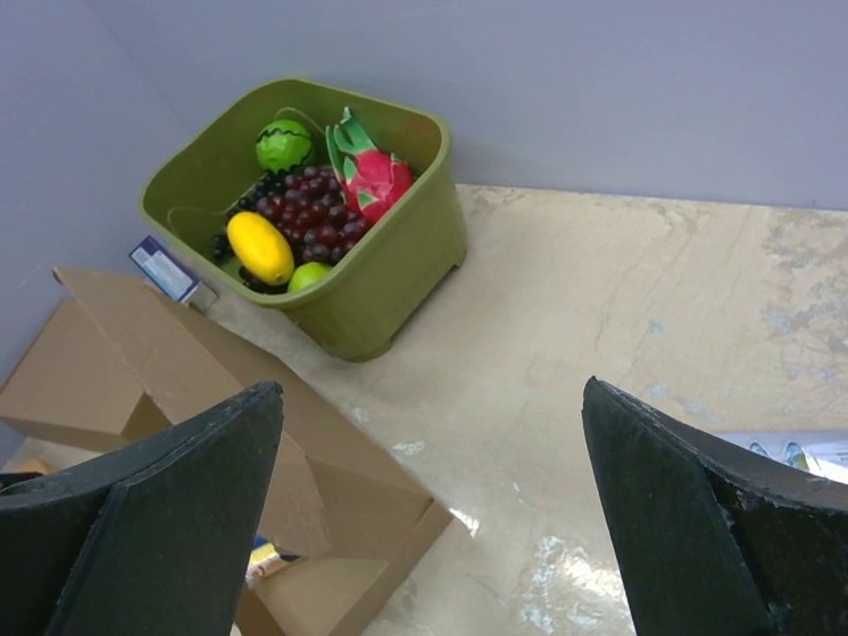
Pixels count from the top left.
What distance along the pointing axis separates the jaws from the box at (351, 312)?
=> 26.4 centimeters
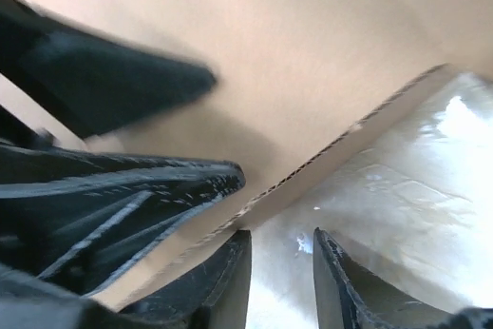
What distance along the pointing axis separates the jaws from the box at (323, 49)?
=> 7.2 centimeters
